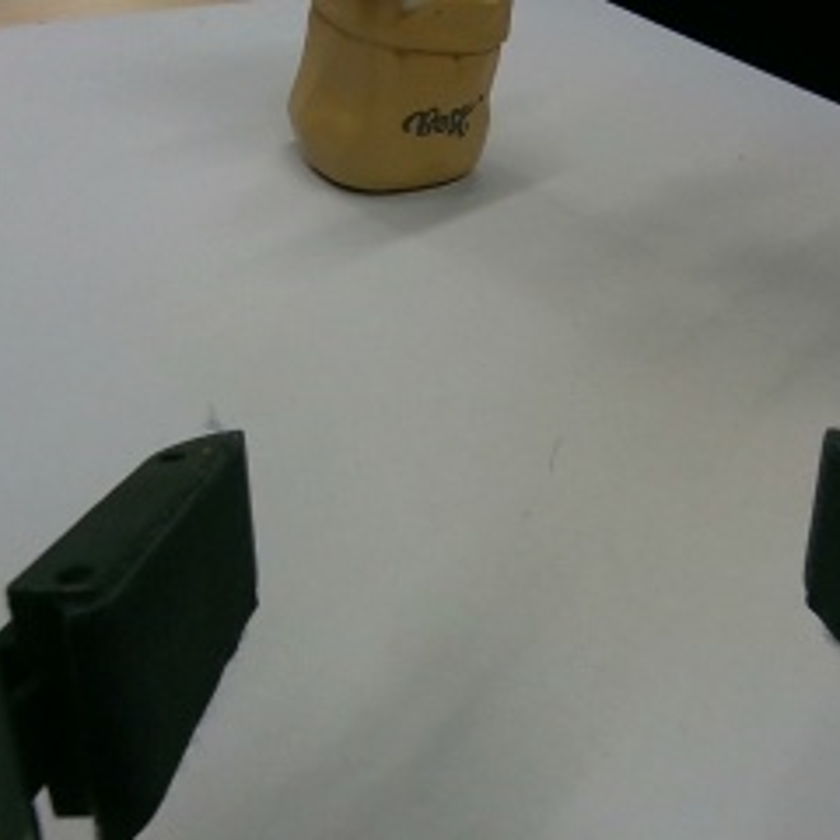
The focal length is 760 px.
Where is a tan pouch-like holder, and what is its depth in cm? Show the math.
Pixel: (400, 96)
Endpoints: (292, 96), (488, 96)
Span in the image = 488 − 292 = 196 px
Physical span ≈ 7.9 cm
Depth = focal length × physical span / span in the image = 760 × 7.9 / 196 = 30.6 cm
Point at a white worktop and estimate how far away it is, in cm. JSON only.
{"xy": [554, 351], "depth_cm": 26.4}
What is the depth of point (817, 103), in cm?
52.6
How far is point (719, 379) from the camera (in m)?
0.271
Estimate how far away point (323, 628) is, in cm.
17.5
